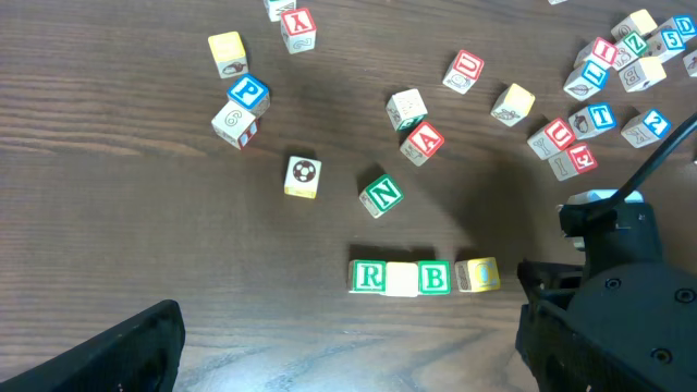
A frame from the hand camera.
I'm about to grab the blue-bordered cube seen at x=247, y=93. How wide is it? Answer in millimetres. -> 37 mm.
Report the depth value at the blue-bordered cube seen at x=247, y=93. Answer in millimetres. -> 338 mm.
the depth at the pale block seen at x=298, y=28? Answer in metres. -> 0.365 m.
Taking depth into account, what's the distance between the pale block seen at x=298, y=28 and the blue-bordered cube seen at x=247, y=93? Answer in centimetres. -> 9.1 cm.
